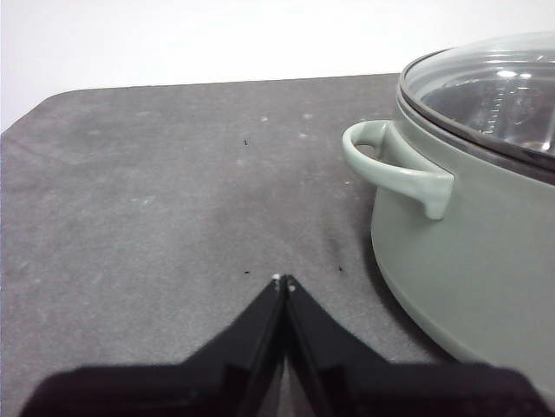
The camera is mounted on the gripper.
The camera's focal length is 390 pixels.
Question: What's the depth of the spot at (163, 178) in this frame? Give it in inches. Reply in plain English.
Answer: The distance from the camera to the spot at (163, 178) is 17.2 inches.

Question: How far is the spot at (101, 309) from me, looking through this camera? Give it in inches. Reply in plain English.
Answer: The camera is separated from the spot at (101, 309) by 11.1 inches.

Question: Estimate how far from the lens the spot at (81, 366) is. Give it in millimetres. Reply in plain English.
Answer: The distance from the camera to the spot at (81, 366) is 244 millimetres.

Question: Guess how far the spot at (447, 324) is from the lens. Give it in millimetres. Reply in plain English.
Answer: In this image, the depth of the spot at (447, 324) is roughly 212 millimetres.

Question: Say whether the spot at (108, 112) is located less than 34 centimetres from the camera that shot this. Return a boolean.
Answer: False

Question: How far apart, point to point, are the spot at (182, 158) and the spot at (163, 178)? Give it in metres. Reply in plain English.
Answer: The estimated distance from the spot at (163, 178) to the spot at (182, 158) is 0.048 metres.

